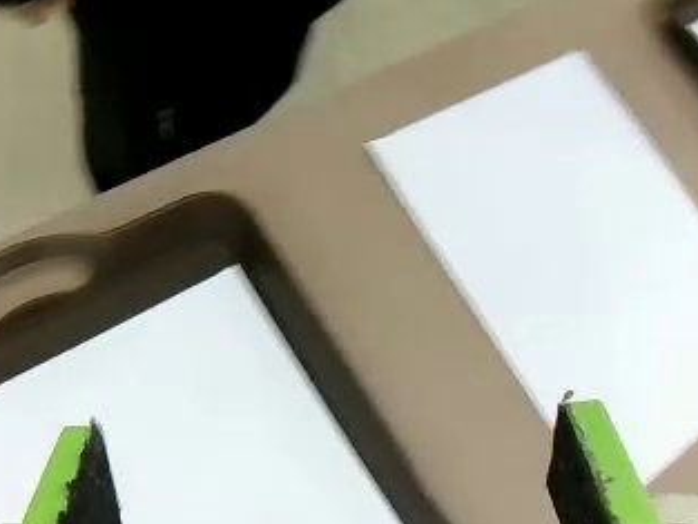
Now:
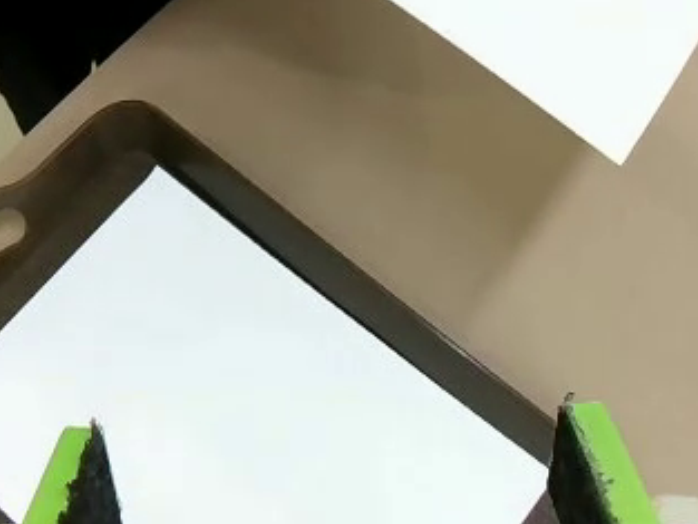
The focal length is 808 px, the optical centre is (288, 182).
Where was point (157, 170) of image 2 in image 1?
[231, 268]
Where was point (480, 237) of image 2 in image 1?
[509, 435]
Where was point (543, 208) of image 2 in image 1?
hidden
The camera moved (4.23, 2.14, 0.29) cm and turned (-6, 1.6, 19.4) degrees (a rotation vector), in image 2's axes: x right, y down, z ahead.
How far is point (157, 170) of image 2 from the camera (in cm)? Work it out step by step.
Match in image 1: (231, 268)
Lens distortion: small
With the camera's turn undone = (231, 268) rotated by (6, -1.6, -19.4) degrees = (227, 202)
Parallax in x = 227 - 157 = 70 px
Pixels from centre = 227 - 288 = -61 px
Depth = (focal length * move right - pixels from centre * move ahead) / parallax = (808 * 4.23 - (-61) * 0.29) / 70 = (3417.84 - (-17.69)) / 70 = 3435.53 / 70 = 49.1 cm
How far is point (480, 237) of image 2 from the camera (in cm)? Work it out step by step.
Match in image 1: (509, 435)
Lens distortion: too large to triangulate
Depth: about 48.3 cm
